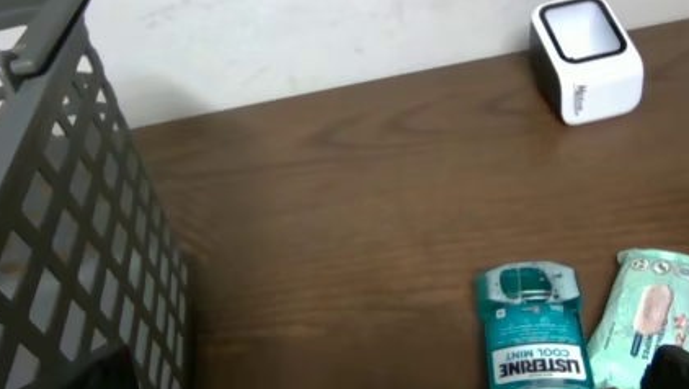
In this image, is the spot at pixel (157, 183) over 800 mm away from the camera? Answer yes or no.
no

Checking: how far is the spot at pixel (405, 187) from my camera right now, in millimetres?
527 mm

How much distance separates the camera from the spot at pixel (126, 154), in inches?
13.6 in

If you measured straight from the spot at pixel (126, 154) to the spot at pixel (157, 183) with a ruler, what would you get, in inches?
10.7 in

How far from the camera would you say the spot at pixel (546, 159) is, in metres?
0.514 m

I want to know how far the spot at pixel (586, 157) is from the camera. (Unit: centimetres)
50.4 cm

